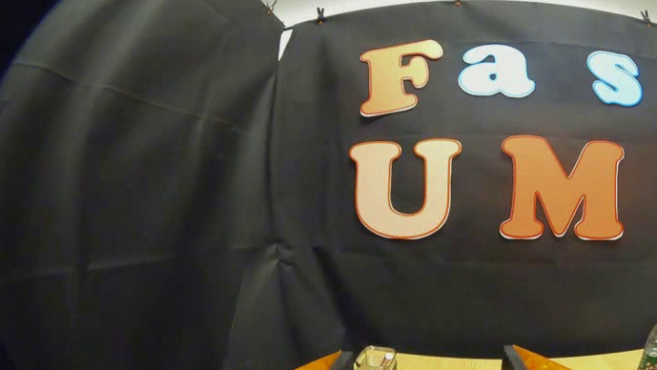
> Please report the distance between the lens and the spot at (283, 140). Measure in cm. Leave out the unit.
110.2
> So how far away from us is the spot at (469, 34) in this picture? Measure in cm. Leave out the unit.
92.5
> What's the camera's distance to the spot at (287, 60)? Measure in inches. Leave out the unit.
47.6
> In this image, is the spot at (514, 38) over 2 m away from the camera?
No
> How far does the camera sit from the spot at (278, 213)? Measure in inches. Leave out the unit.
40.7
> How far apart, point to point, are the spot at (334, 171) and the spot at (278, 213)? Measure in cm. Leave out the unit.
24.6
